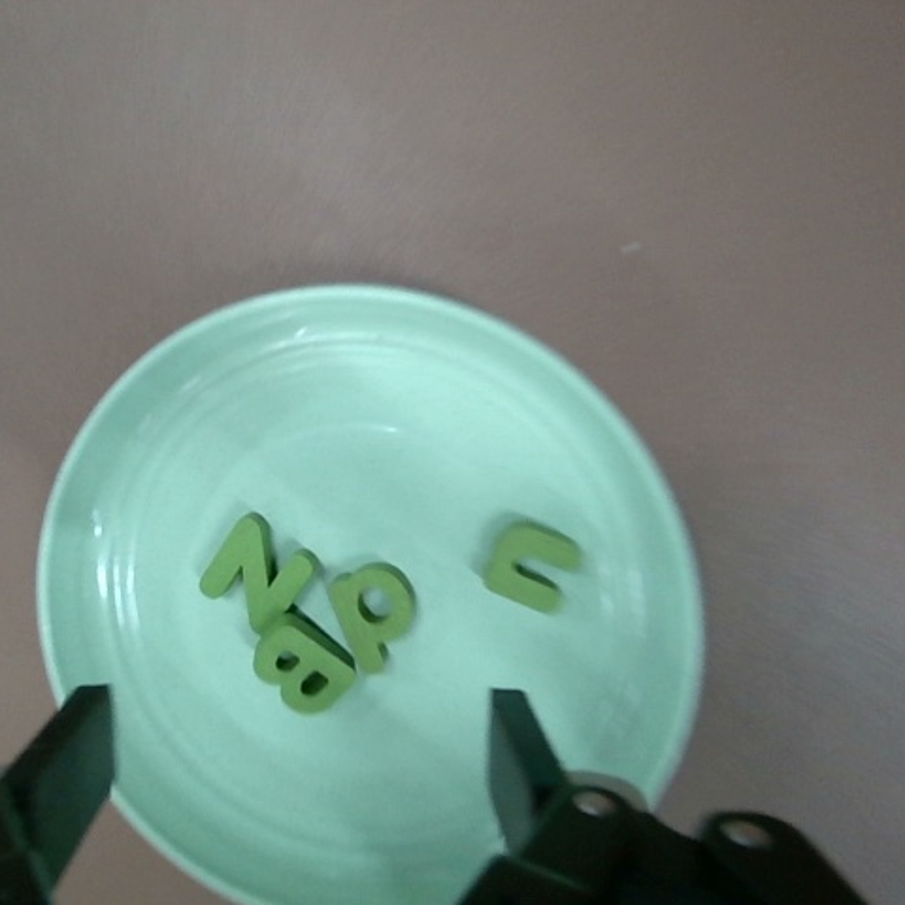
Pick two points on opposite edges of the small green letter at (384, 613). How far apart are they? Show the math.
Physical size ≈ 2.4 cm
Edges: (344, 630), (414, 601)
Size in the image = √((414 - 344)² + (630 - 601)²) = 76 px
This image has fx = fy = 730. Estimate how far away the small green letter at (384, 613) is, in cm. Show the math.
Depth = focal length × physical size / size in the image = 730 × 2.4 / 76 = 23.1 cm
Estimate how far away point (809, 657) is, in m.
0.218
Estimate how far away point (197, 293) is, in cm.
24.1
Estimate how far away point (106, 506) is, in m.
0.239
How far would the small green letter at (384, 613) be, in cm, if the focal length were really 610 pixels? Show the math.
Depth = focal length × physical size / size in the image = 610 × 2.4 / 76 = 19.3 cm
